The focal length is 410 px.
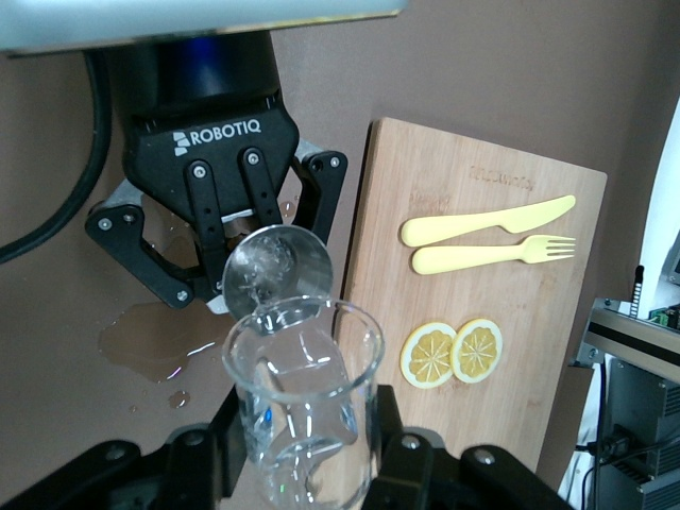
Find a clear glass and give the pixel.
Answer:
(303, 414)

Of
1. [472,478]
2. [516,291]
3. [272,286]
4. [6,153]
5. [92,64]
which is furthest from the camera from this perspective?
[516,291]

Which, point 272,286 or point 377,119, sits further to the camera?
point 377,119

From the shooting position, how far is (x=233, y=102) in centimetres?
16.0

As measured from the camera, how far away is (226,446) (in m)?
0.122

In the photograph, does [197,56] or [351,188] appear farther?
[351,188]

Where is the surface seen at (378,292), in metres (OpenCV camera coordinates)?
(0.028, 0.028, 0.322)

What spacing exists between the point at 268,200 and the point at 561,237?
29.2 centimetres

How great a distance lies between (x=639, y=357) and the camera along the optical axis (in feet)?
1.208

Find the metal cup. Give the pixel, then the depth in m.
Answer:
(279, 271), 0.172 m

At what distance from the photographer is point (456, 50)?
1.062 ft

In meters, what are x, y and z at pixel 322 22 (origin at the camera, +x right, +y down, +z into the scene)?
(-0.005, -0.057, 0.100)

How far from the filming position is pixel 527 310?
1.233ft

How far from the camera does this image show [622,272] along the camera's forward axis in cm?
42.1

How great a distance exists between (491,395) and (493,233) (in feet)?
0.506

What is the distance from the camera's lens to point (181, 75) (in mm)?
146

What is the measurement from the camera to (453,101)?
33.0 centimetres

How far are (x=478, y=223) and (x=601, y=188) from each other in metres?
0.144

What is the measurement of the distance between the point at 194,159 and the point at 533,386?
0.376m
